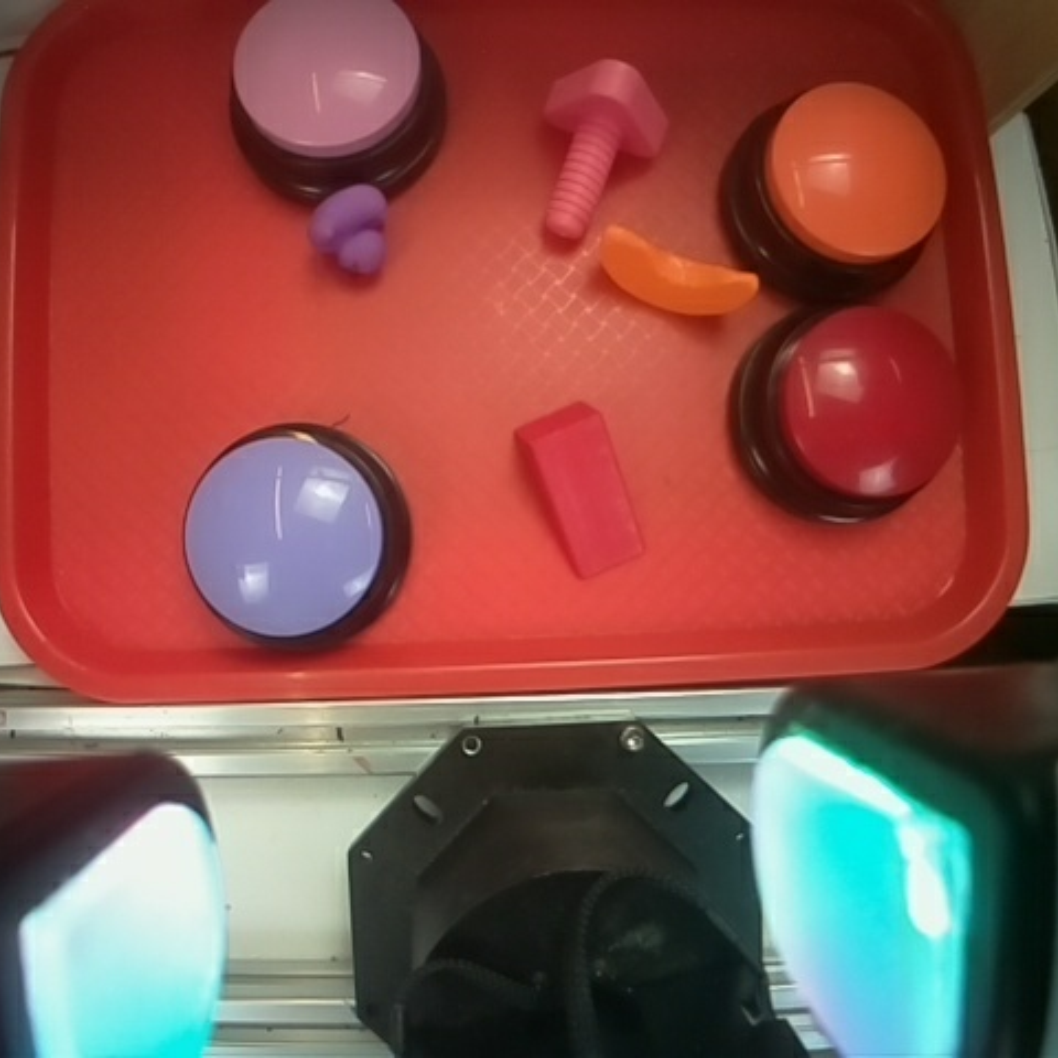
<question>Does the red wedge sit sideways between the red button at column 851, row 406 and the image's right edge?</question>
<answer>no</answer>
<question>If the red wedge were exchanged with the orange button at column 836, row 186, would the red wedge have to travel rightward in the camera's view?</question>
<answer>yes</answer>
<question>Ranked by vertical place in the image, with rank 1 nearest the top edge, which of the red wedge or the orange button at column 836, row 186 has the higher-numbered rank?</question>
<answer>the red wedge</answer>
<question>Plotting raw top-origin pixel (x, y) centers on a standard y-up chart, which point sits nearer the chart's bottom, the orange button at column 836, row 186 or the red button at column 851, row 406?</question>
<answer>the orange button</answer>
<question>Which way should I slide the crop box to centre the red tray at column 65, row 642, right or left?</question>
<answer>left</answer>
